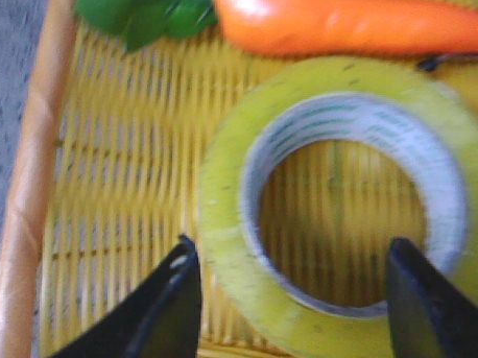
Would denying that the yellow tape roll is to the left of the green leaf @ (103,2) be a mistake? no
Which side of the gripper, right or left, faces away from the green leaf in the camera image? right
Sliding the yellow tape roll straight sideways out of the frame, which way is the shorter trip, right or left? right
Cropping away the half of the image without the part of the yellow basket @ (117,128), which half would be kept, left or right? left
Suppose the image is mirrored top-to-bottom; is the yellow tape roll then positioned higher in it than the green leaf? yes
